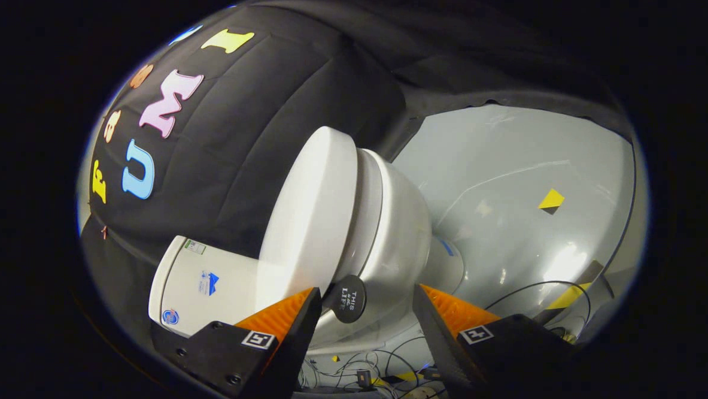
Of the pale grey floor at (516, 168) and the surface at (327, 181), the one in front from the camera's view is the surface at (327, 181).
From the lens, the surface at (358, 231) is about 15 centimetres away.
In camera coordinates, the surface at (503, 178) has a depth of 36 centimetres.
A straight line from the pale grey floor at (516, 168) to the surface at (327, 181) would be 44 centimetres long.
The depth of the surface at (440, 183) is 54 centimetres.
